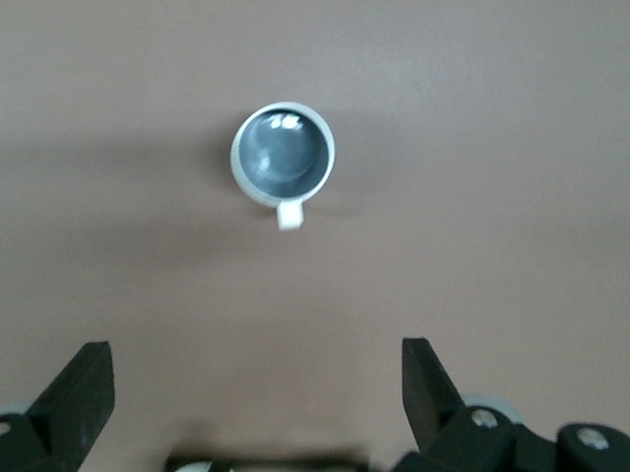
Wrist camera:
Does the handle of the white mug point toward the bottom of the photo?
Yes, it does.
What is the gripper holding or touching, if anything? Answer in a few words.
Nothing.
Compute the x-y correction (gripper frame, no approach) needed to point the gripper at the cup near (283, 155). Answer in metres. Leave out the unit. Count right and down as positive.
(0.008, -0.038)
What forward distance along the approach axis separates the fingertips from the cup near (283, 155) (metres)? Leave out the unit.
0.303
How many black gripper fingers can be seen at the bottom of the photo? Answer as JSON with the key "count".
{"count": 2}
